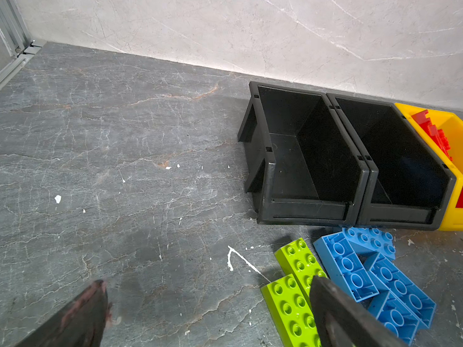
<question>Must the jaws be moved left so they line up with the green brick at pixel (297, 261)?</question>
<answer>No.</answer>
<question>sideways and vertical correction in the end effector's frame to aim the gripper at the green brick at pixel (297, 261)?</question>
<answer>Right: 9.5 centimeters, then down: 8.7 centimeters.</answer>
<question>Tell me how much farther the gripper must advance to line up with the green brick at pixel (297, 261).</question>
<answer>10.0 centimeters.</answer>
